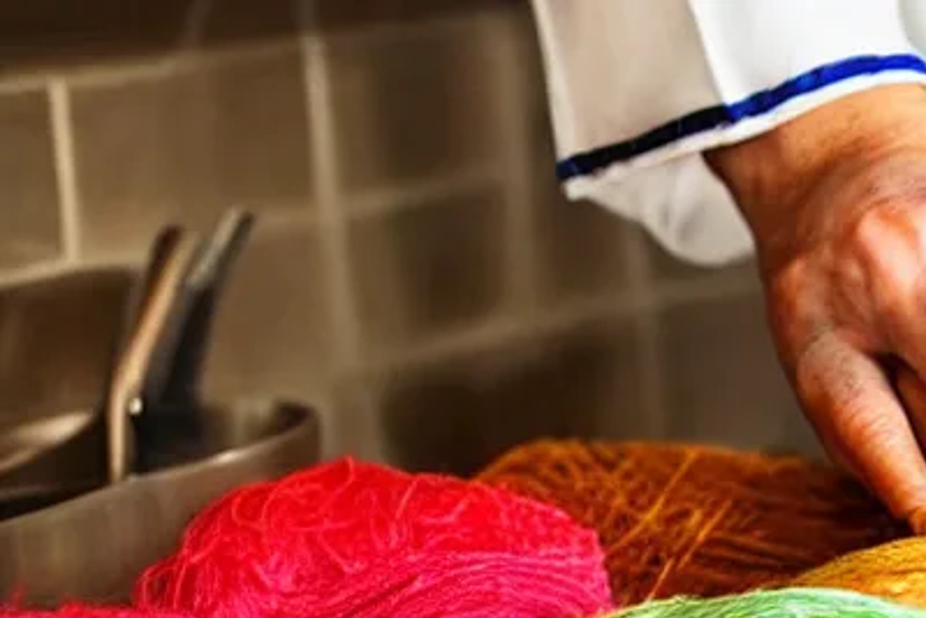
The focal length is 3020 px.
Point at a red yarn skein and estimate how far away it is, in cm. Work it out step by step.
Location: (383, 572)
Opposite edges: (151, 568), (605, 582)
Size in pixels = sqrt((605 - 151)^2 + (582 - 568)^2) = 454 px
Real size ≈ 15.7 cm
Depth = focal length * real size / size in pixels = 3020 * 15.7 / 454 = 104.4 cm
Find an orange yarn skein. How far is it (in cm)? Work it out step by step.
Location: (697, 510)
Opposite edges: (480, 477), (901, 533)
Size in pixels = sqrt((901 - 480)^2 + (533 - 477)^2) = 425 px
Real size ≈ 16.8 cm
Depth = focal length * real size / size in pixels = 3020 * 16.8 / 425 = 119.4 cm
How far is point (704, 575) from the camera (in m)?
1.150
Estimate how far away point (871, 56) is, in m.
1.198
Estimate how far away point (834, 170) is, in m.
1.202
